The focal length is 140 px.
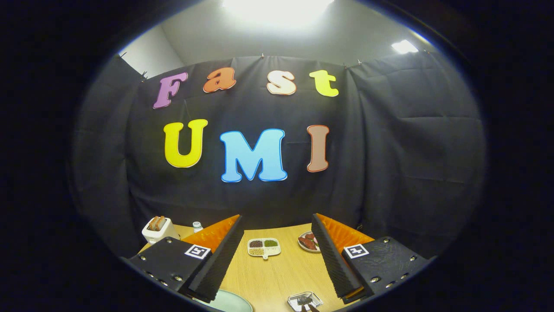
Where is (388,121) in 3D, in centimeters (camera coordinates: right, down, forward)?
(65.7, -25.8, 63.7)

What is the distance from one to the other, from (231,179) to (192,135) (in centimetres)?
36.2

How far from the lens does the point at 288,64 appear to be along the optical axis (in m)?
0.777

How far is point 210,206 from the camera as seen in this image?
0.659m

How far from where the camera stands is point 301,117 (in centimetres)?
78.9

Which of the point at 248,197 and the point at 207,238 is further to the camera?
the point at 248,197

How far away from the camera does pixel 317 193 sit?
0.821m

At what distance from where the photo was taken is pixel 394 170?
24.27 inches

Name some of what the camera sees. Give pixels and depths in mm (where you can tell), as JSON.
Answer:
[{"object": "wooden table", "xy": [277, 277]}, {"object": "small bottle", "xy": [197, 225], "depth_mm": 479}, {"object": "wire cutlery holder", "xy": [304, 300]}, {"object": "pale green plate", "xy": [229, 300]}]

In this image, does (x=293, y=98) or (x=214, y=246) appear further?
(x=293, y=98)

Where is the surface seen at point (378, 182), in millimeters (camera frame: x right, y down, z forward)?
(609, 174, 697)

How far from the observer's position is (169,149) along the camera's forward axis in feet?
2.013

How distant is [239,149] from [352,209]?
0.862m

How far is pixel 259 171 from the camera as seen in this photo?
0.730 m

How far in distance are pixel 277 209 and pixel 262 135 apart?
48.3 cm

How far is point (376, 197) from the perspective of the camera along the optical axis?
2.287ft

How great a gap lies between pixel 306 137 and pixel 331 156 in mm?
213

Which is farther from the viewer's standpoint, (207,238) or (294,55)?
(294,55)
